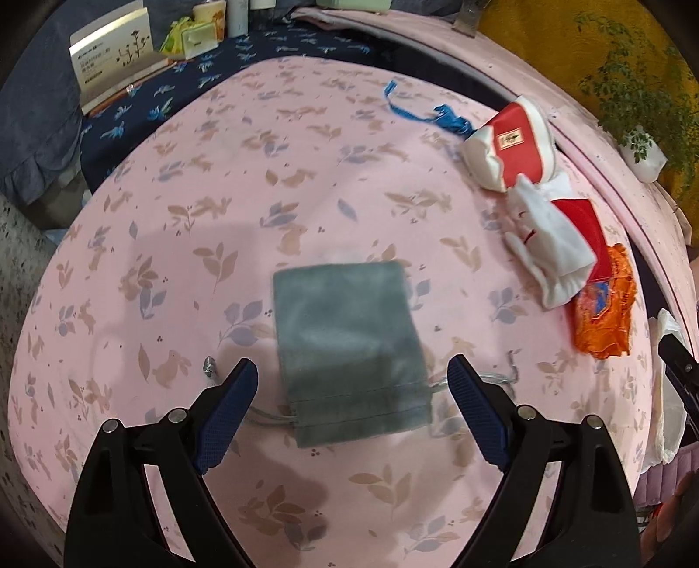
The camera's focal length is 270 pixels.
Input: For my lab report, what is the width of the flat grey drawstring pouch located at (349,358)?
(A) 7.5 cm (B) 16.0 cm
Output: (A)
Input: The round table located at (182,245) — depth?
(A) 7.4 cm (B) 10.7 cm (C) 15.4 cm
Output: (C)
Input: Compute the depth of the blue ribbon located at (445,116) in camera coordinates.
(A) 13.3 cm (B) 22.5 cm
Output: (B)
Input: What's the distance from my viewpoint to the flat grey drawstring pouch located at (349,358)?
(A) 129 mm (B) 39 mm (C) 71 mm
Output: (A)
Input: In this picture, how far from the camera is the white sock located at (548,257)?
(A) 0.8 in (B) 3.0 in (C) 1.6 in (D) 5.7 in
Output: (D)
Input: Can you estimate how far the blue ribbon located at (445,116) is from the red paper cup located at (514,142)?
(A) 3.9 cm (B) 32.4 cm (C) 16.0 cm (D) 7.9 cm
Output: (D)
